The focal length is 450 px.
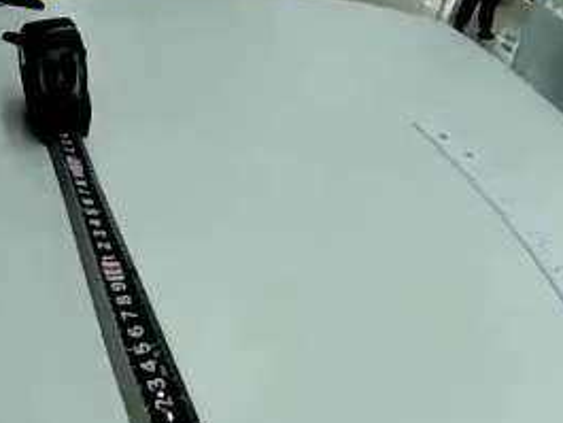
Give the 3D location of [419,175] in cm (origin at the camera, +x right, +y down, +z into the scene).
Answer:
(12.6, -3.6, 39.7)

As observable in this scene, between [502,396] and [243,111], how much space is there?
0.989 ft

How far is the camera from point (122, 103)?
36.2cm

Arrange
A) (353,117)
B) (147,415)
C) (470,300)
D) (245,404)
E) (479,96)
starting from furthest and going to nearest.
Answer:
(479,96), (353,117), (470,300), (245,404), (147,415)

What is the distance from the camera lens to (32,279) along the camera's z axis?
220 millimetres

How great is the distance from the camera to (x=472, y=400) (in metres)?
0.245

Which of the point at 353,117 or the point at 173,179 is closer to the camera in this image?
the point at 173,179

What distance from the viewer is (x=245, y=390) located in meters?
0.209

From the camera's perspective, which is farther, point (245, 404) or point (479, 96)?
point (479, 96)

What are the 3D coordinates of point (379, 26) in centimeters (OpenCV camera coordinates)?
(18.0, -32.0, 72.1)

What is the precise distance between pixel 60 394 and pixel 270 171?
21.8cm

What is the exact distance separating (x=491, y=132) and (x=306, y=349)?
0.436 meters

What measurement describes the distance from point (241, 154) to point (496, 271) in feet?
0.732

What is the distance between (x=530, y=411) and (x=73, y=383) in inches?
11.28

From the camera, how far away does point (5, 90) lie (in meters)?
0.351

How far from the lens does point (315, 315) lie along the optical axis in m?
0.254

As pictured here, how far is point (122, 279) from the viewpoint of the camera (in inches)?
8.79

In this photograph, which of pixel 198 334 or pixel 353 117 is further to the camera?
pixel 353 117

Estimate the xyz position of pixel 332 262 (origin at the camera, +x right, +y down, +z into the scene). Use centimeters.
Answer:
(3.3, 3.2, 28.8)

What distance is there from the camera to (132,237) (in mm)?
260

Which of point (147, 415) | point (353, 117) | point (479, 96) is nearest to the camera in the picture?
point (147, 415)

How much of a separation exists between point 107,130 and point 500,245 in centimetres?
33.9

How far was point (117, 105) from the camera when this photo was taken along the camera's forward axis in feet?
1.178
